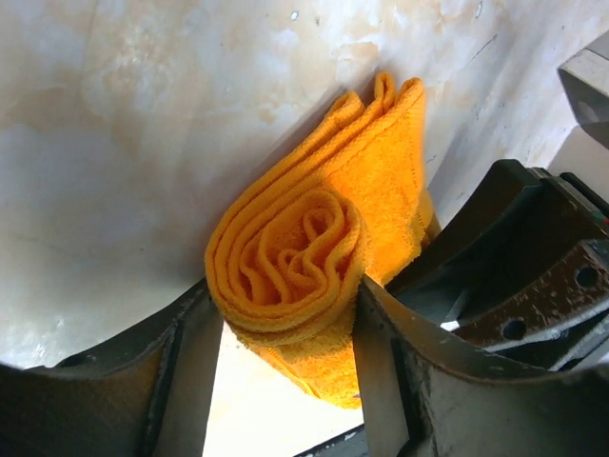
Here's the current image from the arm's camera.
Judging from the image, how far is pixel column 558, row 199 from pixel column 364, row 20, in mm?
~107 millimeters
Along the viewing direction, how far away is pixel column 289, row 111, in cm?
~13.4 centimeters
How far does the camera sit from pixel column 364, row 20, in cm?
~13.6 centimeters
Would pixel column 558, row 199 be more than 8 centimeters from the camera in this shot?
yes
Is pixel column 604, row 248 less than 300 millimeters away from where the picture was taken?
yes
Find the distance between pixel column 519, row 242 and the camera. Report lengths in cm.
~18.5 centimeters
